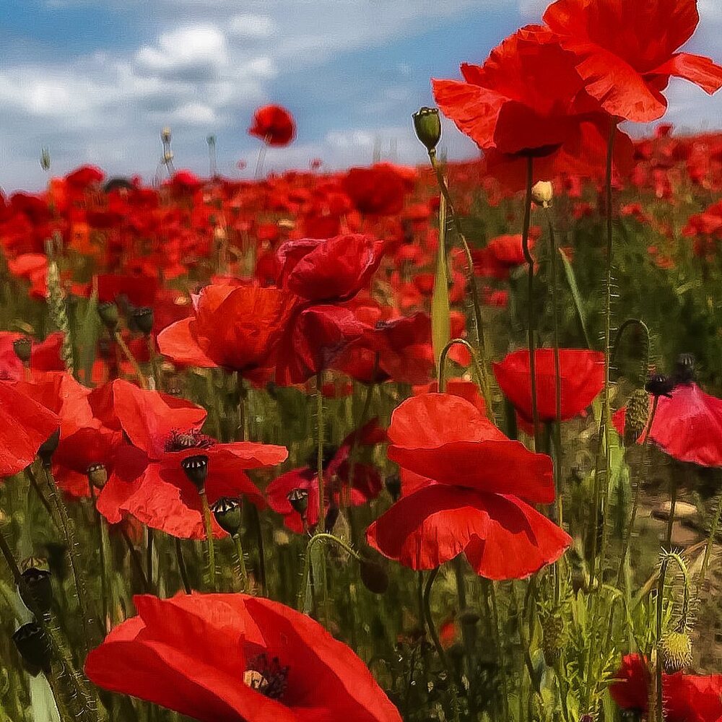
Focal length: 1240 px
Seen from the camera, the point at (x=417, y=559) lies at a depth of 38 centimeters.
In this photo, of the poppy seed pod located at (x=37, y=585) and the green seed pod located at (x=427, y=126), the more distant one is the green seed pod.
By my estimate, the red poppy flower located at (x=466, y=493) is 40 centimeters from the camera.
The z-distance from the camera to the dark flower center located at (x=188, y=440) is 42 centimeters.
Seen from the camera, the point at (x=160, y=474) lies at a depth of 42 centimeters.
